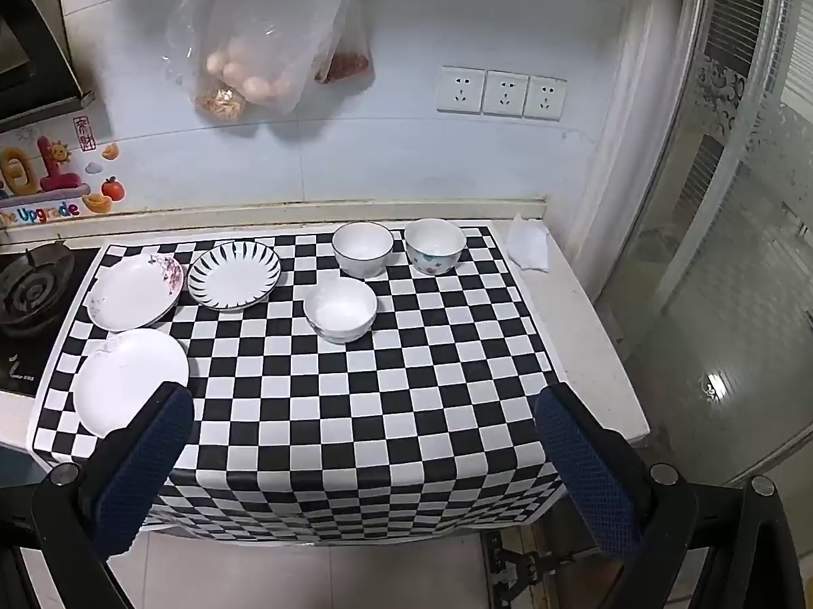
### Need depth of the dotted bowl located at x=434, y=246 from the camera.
73.7 centimetres

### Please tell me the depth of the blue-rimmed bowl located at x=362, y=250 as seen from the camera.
73.3 centimetres

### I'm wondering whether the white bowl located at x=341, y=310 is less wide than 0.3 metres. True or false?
true

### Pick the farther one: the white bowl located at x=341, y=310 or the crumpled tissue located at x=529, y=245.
the crumpled tissue

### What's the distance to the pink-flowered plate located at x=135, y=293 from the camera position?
69.2 centimetres

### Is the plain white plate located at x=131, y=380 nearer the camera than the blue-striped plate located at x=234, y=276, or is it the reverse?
the plain white plate

